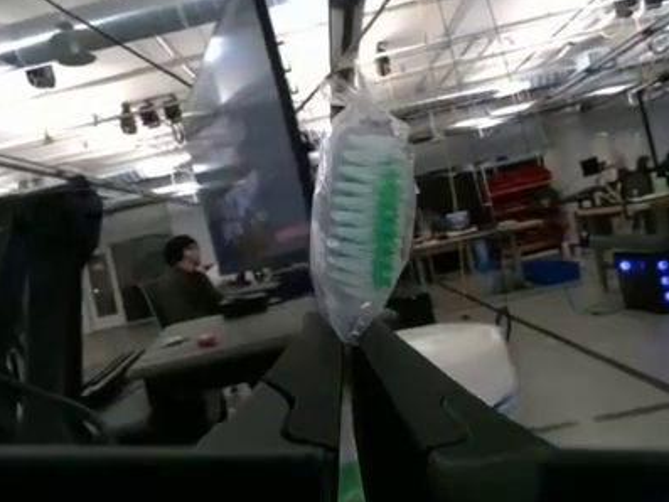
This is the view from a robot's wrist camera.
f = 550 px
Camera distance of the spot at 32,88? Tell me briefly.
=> About 4.22 m.
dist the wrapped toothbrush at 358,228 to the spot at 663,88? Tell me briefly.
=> Just about 6.26 m.
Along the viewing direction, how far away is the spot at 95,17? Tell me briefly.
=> It's 3.29 m away.
